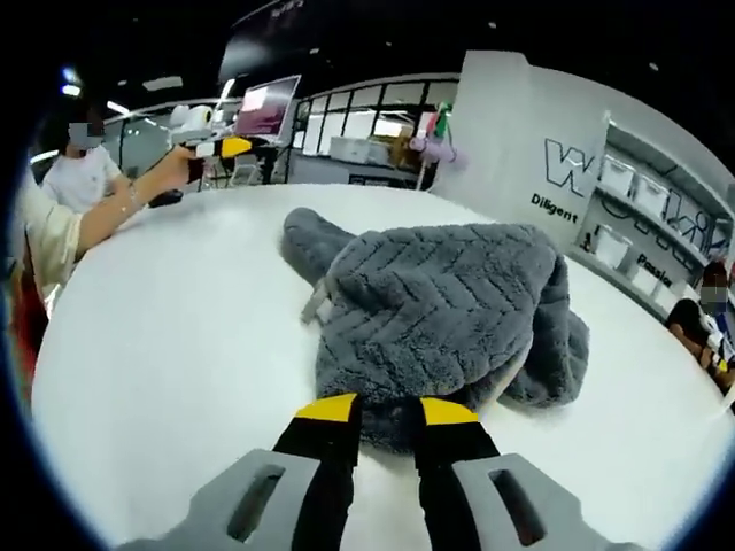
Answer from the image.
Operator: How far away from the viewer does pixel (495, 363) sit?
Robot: 108 millimetres
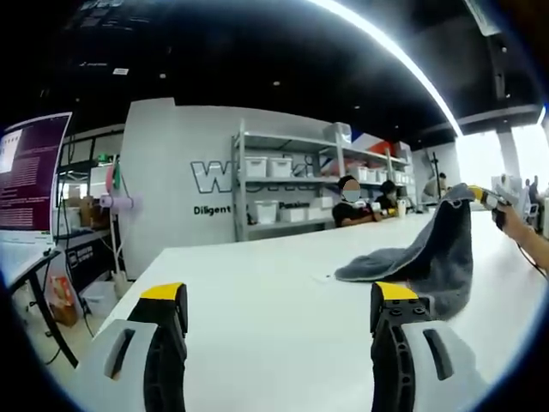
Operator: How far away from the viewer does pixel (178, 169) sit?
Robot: 2274 millimetres
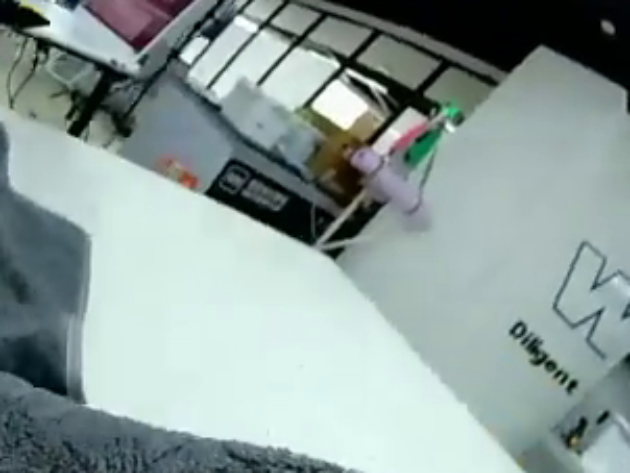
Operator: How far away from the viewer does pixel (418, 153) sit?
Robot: 2512 millimetres
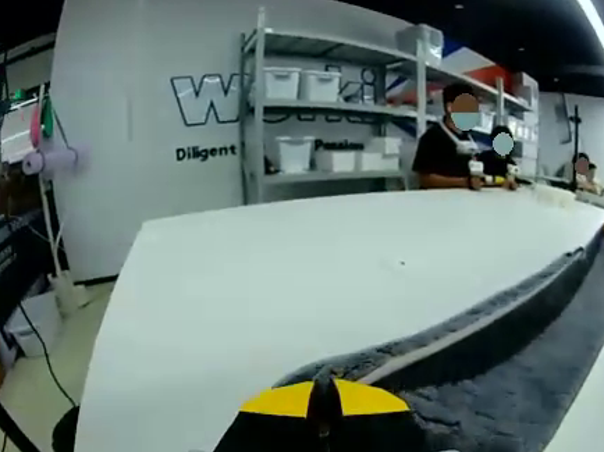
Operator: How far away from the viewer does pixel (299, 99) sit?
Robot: 2148 millimetres
